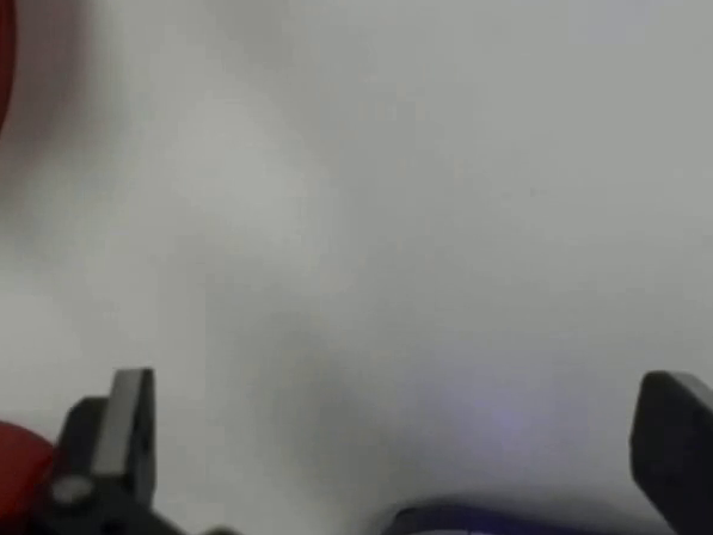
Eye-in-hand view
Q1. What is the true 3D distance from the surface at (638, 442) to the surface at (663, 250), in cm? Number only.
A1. 11

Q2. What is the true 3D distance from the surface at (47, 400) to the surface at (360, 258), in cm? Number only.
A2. 15

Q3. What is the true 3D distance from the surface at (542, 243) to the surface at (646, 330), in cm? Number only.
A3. 4

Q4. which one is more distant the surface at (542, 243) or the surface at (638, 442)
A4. surface at (542, 243)

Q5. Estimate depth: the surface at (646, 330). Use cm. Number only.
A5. 28

